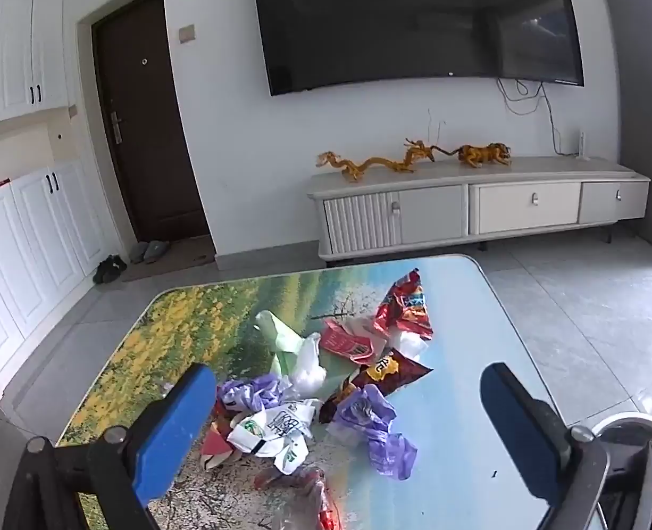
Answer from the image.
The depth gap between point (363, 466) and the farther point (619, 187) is 86.4 cm.
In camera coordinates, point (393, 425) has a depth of 26.7 cm.
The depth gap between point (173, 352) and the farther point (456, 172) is 79.8 cm.
